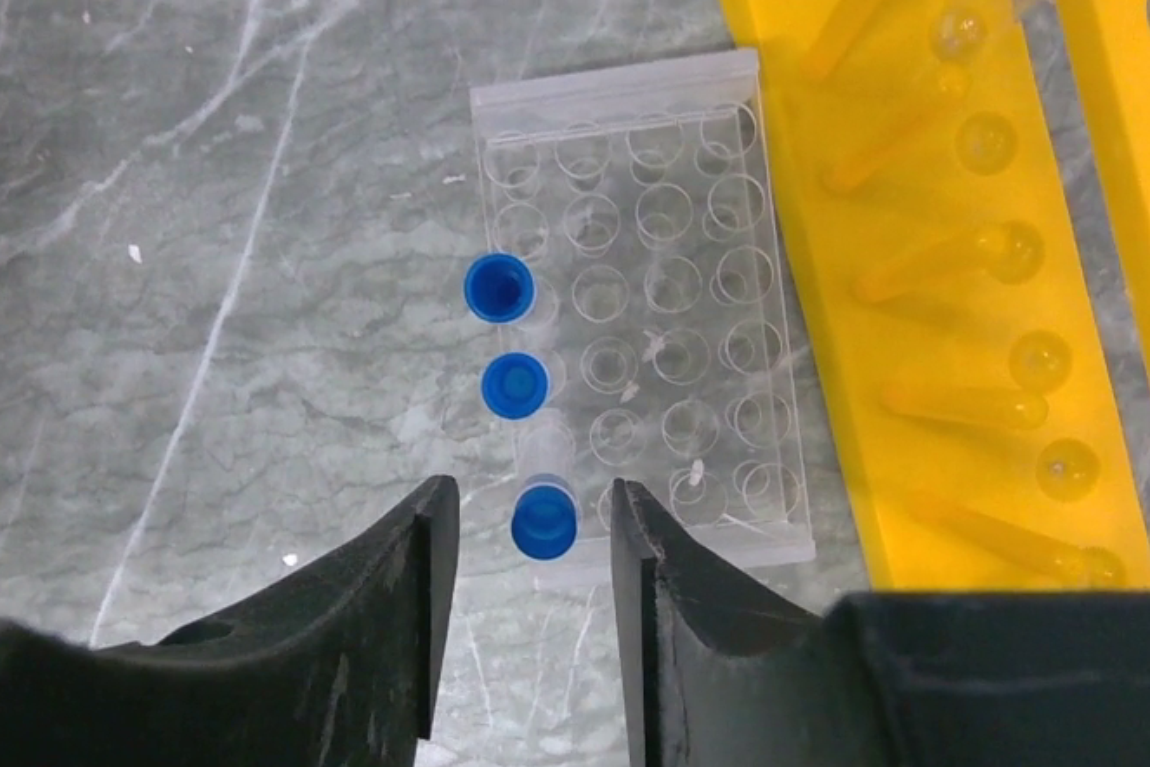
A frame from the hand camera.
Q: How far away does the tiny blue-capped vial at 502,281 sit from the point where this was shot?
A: 14 cm, roughly.
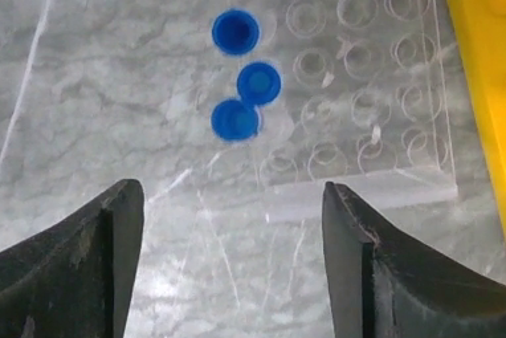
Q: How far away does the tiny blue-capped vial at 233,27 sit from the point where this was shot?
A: 16 cm, roughly.
